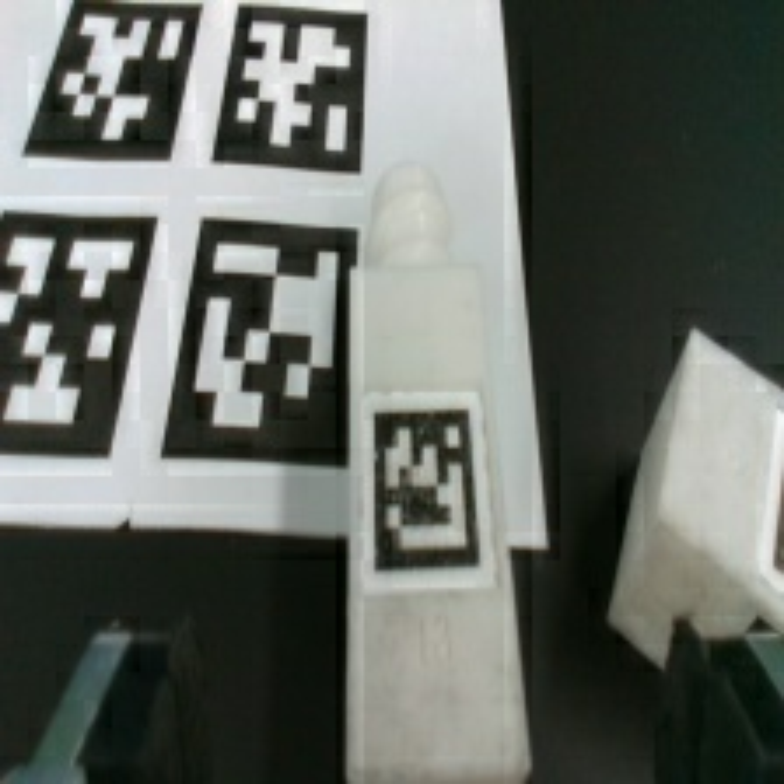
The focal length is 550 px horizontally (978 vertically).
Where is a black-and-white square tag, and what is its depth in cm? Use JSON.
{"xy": [295, 85], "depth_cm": 19.1}
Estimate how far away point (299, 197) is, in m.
0.17
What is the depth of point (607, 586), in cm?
13.4
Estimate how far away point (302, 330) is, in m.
0.16
